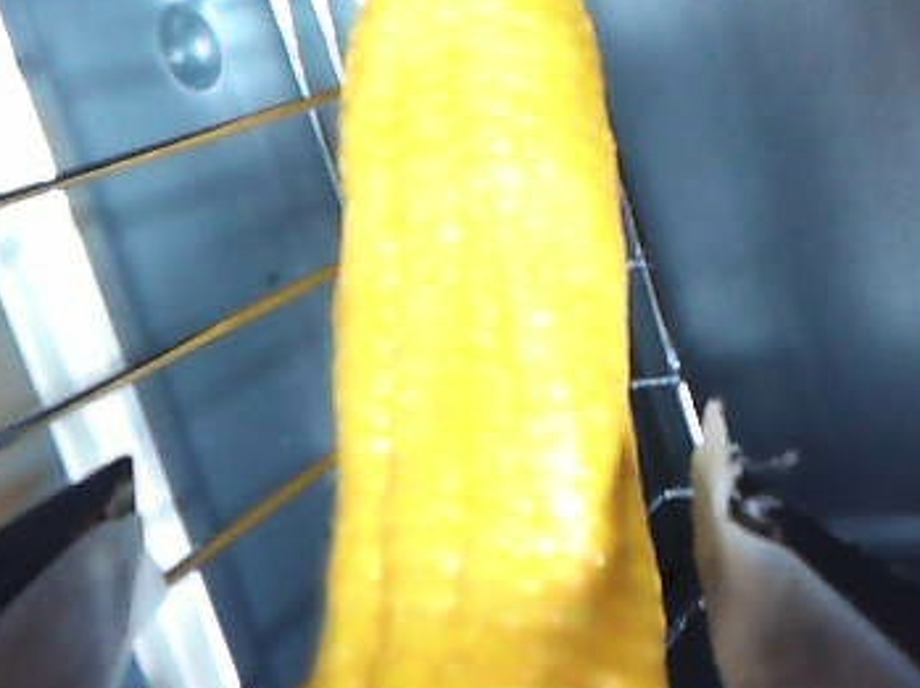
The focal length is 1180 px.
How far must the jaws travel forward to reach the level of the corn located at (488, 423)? 7 millimetres.
